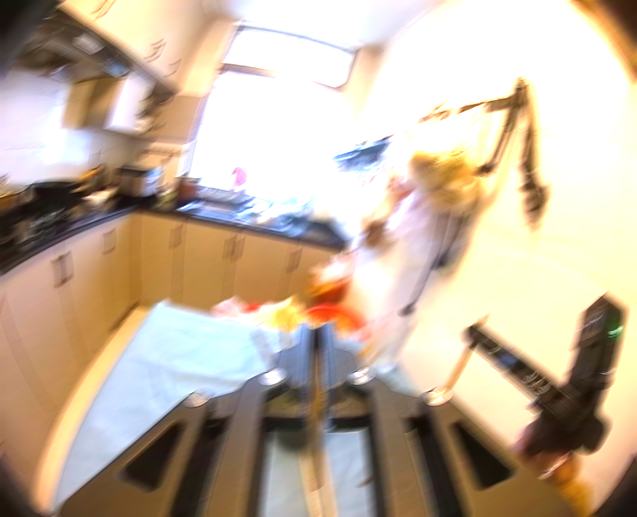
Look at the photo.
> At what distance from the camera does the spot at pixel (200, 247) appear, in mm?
1415 millimetres
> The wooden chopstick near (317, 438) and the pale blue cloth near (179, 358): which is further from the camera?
the pale blue cloth
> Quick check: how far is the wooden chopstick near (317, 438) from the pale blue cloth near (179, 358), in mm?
453 millimetres
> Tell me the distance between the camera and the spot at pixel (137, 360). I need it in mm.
371 millimetres
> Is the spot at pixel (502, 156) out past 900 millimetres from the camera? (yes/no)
no
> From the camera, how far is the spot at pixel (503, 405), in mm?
366 millimetres
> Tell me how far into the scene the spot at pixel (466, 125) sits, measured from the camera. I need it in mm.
525 millimetres
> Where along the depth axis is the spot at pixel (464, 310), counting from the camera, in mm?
580 millimetres
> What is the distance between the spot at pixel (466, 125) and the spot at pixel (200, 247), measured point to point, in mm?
1498 millimetres
